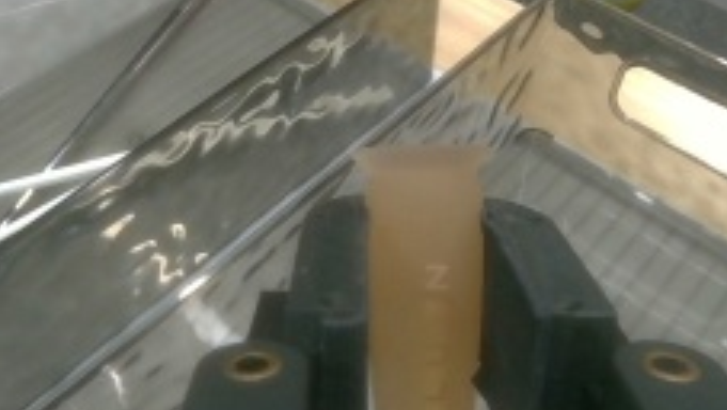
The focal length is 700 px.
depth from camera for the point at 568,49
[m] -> Approximately 0.281m
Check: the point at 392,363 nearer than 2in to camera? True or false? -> False
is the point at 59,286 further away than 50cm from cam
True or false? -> False
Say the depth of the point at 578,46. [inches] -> Approximately 10.9in
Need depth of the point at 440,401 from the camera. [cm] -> Approximately 8.7cm
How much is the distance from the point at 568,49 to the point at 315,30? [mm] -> Approximately 104mm
